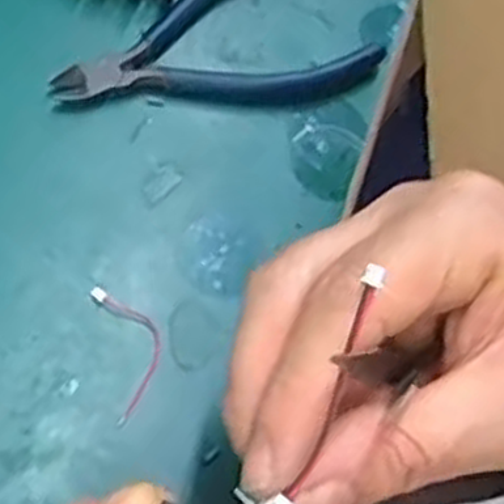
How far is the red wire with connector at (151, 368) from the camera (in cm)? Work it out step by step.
Endpoints: (92, 288), (128, 421)
Actual span ≈ 4.3 cm
Apparent span = √((128 - 92)² + (421 - 288)²) = 138 px
Focal length ≈ 980 px
Depth = focal length × actual span / apparent span = 980 × 4.3 / 138 = 30.5 cm
